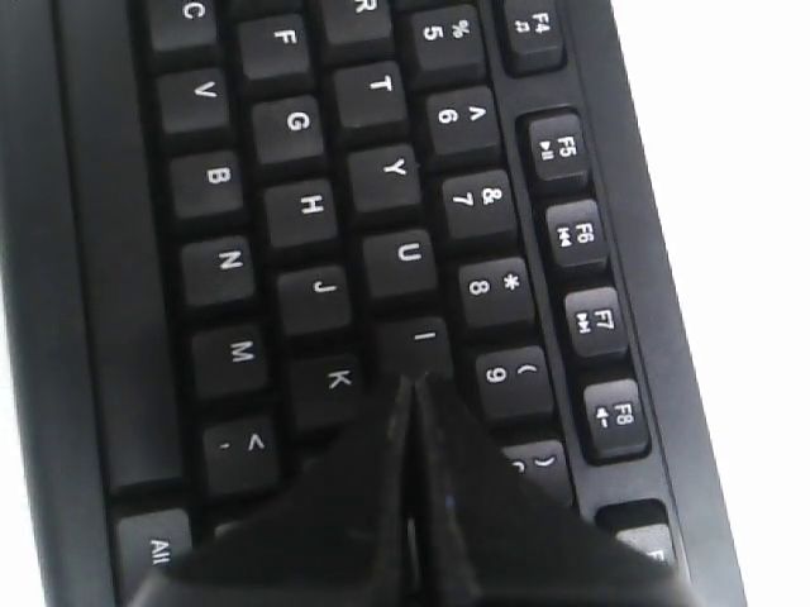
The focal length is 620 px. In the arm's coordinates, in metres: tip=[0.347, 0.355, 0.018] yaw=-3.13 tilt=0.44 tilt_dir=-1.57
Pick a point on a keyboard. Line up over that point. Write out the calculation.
Keyboard: pixel (310, 201)
Where the gripper would land: (410, 447)
Offset right in the image ≈ -0.022 m
Offset up in the image ≈ 0.050 m
Image right, in the arm's axes = (cos(yaw), sin(yaw)) = (cos(-3.13), sin(-3.13)) = (-1.000, -0.012)
Image up, in the arm's axes = (-sin(yaw), cos(yaw)) = (0.012, -1.000)
Move = offset right × image right + offset up × image up = -0.022 × (-1.000, -0.012) + 0.050 × (0.012, -1.000) = (0.023, -0.050) m
Goal = tip + move = (0.347, 0.355) + (0.023, -0.050) = (0.370, 0.305) m
Length of the move = √(0.023² + (-0.050)²) = 0.055 m
Lined up before moving (within 0.02 m)? 0.055 ≥ 0.02, so no
